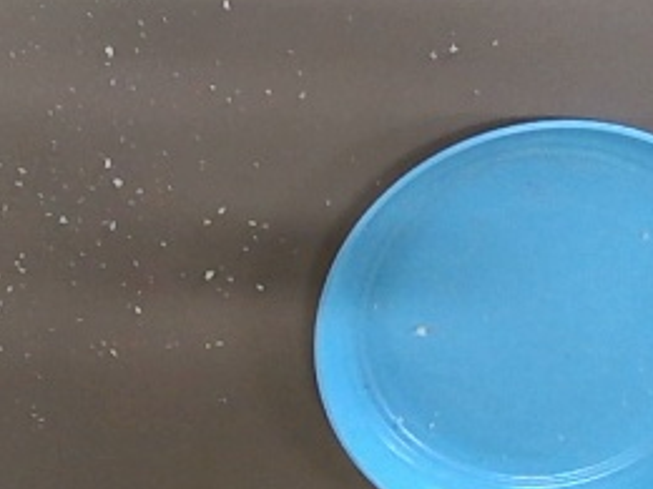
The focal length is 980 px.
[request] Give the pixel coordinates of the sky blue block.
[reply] Not found.
[request] From this vantage point, how far off is the blue plate @ 551,329 in centimetres?
[reply] 42.9
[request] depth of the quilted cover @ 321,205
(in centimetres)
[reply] No quilted cover in this image.
